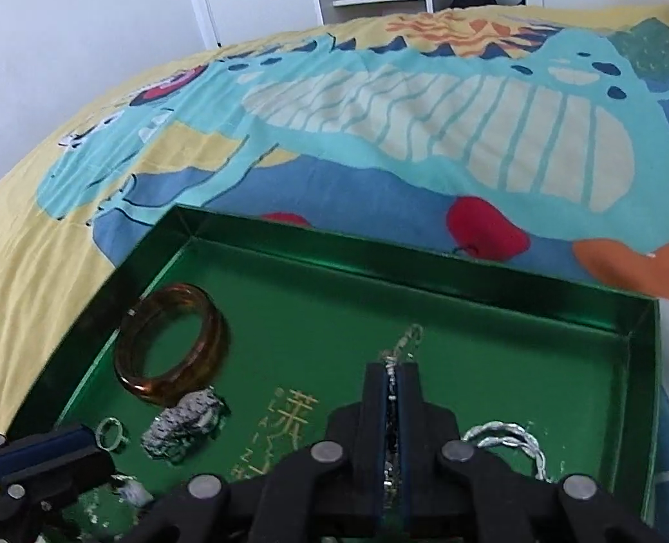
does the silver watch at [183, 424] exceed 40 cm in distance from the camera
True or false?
False.
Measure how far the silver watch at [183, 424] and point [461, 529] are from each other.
Approx. 15.0 cm.
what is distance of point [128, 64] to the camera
Approx. 171.8 cm.
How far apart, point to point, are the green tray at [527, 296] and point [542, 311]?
Approx. 1.2 cm.
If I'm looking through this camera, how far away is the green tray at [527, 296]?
Approx. 17.0 cm.
